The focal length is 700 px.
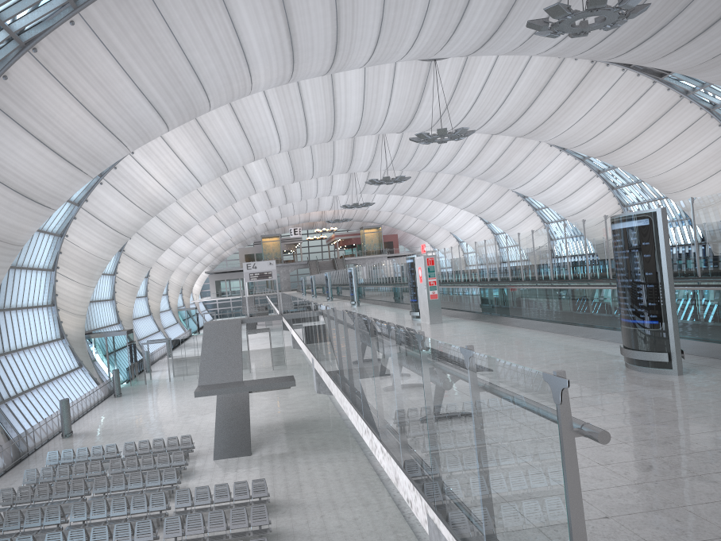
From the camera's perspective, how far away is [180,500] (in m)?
19.8

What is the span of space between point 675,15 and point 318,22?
1597 cm

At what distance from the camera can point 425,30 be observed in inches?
1222

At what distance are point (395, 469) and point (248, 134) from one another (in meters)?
42.1

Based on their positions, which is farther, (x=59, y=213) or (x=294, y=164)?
(x=294, y=164)

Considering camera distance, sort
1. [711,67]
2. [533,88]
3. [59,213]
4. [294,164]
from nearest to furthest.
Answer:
[711,67] → [59,213] → [533,88] → [294,164]

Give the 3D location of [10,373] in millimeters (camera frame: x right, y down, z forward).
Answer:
(-17590, 5192, 35054)

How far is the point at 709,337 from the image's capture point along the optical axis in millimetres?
9104

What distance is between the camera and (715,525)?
11.9ft

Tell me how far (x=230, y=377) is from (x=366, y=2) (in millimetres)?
15644

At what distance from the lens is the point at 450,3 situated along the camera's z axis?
96.0ft

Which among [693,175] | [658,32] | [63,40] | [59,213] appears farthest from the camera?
[693,175]

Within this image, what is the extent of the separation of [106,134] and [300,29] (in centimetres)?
898

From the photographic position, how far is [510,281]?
19.5 metres

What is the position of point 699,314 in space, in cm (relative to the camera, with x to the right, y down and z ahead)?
(441, 58, 927)

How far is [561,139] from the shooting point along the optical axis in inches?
2096

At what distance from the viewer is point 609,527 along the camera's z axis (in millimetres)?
3739

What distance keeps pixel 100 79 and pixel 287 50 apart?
7796mm

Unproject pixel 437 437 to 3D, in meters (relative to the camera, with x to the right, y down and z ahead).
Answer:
(0.43, 0.93, 3.96)

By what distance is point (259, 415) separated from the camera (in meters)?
35.1

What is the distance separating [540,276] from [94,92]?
18.1 meters

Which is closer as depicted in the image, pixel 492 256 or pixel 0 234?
pixel 492 256

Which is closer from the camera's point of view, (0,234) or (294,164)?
(0,234)
